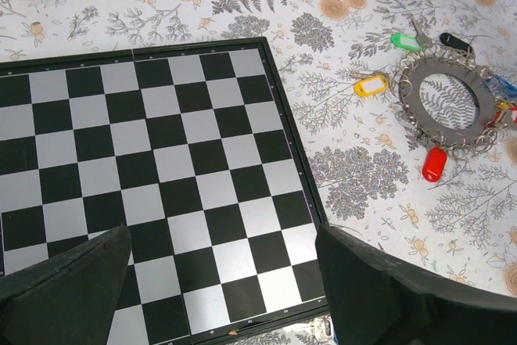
how far ahead of the gripper tips is the floral cloth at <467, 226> along its axis
A rough figure will do.
Answer:
14 cm
how far ahead of the gripper tips is the red key at <437, 156> along its axis
A rough figure will do.
Answer:
21 cm
how far ahead of the gripper tips is the chessboard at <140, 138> along its axis
A rough figure will do.
Answer:
18 cm
Give the horizontal offset in the image from the fingertips to the chessboard. A rough figure will do.
Answer:
8 cm left
Which direction, left or right, aligns the end effector with the floral cloth?
Answer:
right
